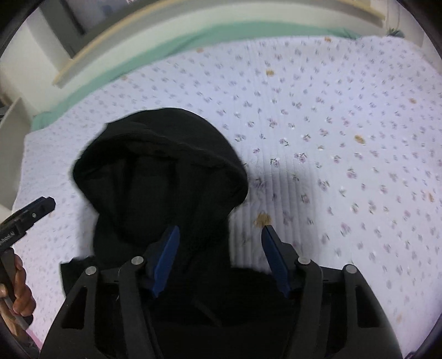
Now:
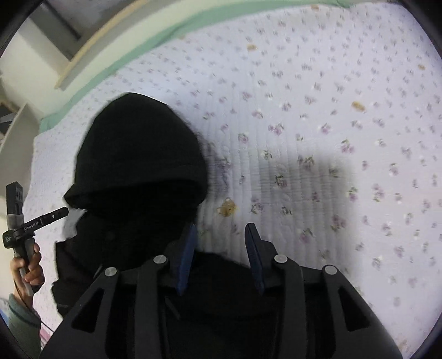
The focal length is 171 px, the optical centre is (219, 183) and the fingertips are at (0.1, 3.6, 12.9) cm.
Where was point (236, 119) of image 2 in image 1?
[267, 145]
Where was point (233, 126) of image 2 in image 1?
[264, 151]
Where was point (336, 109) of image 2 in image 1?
[344, 142]
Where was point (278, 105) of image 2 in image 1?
[300, 135]
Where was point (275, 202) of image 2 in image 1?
[301, 215]
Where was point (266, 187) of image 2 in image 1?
[294, 204]
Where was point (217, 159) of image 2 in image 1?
[251, 178]
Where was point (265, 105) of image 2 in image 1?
[289, 134]
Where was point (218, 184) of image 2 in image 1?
[253, 200]
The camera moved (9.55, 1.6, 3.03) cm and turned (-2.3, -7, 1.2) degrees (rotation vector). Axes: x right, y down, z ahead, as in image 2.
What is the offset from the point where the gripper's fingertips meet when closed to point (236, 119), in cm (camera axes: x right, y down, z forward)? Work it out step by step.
Same point in image 1: (267, 145)
Lens distortion: small
Without the rotation = (267, 145) rotated by (2.3, 7, -1.2) degrees = (290, 135)
Shift in x = 290 − 236 = 54 px
Pixels from centre = 290 − 219 = 71 px
Depth = (focal length × move right − pixels from centre × move ahead) / shift = (171 × 9.55 − 71 × 3.03) / 54 = (1633.05 − 215.13) / 54 = 1417.92 / 54 = 26.3 cm
Right of the camera ≈ 2.8 cm
Down from the camera ≈ -10.4 cm
Offset = (right, down, depth) − fingertips = (2.8, -10.4, 26.3) − (0.1, 3.6, 12.9) = (2.7, -14.0, 13.4) cm
Between the fingers? no
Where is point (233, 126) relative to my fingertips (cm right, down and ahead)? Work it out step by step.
Same point in image 1: (264, 151)
Lens distortion: small
Without the rotation = (264, 151) rotated by (2.3, 7, -1.2) degrees = (287, 141)
Shift in x = 287 − 233 = 54 px
Pixels from centre = 287 − 219 = 68 px
Depth = (focal length × move right − pixels from centre × move ahead) / shift = (171 × 9.55 − 68 × 3.03) / 54 = (1633.05 − 206.04) / 54 = 1427.01 / 54 = 26.4 cm
Right of the camera ≈ 2.2 cm
Down from the camera ≈ -9.2 cm
Offset = (right, down, depth) − fingertips = (2.2, -9.2, 26.4) − (0.1, 3.6, 12.9) = (2.1, -12.8, 13.5) cm
Between the fingers? no
